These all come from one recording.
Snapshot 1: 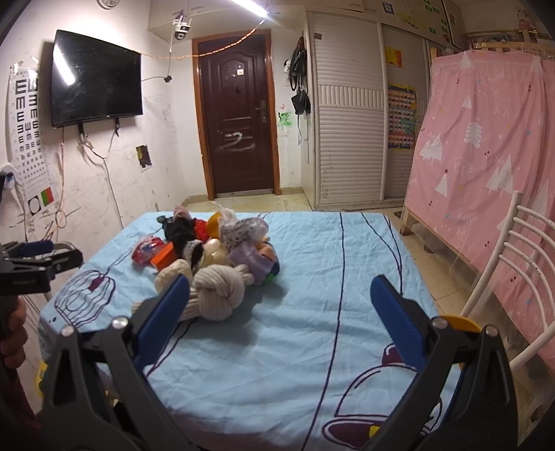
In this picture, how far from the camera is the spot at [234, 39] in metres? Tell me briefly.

1.78 metres from the camera.

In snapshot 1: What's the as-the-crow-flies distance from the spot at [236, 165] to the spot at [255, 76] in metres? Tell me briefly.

roughly 1.10 metres

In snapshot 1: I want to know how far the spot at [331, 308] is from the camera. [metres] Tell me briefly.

Estimated at 0.23 metres.

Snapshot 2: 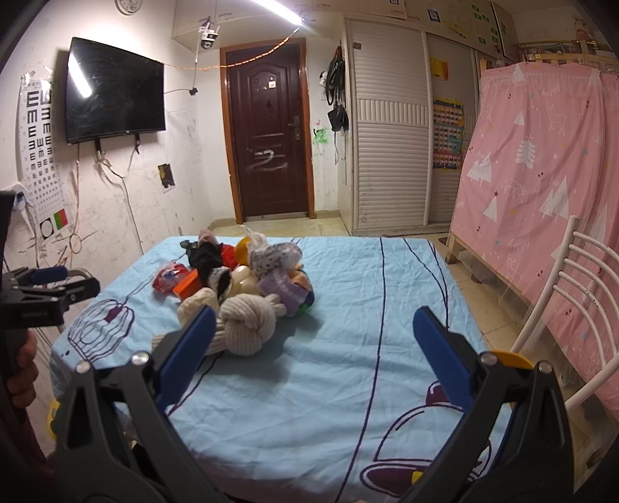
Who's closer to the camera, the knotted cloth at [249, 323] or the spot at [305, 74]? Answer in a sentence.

The knotted cloth at [249, 323] is nearer the lens.

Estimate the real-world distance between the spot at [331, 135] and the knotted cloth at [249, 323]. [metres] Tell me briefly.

2.44 metres or so.

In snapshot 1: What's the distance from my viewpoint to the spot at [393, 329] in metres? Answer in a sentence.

It's roughly 0.08 metres from the lens.

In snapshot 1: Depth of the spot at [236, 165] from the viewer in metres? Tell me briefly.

2.52 metres.

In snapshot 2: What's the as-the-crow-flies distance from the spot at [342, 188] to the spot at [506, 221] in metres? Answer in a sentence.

My estimate is 1.60 metres.

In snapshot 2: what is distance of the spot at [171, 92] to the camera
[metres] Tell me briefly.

1.41 metres from the camera.

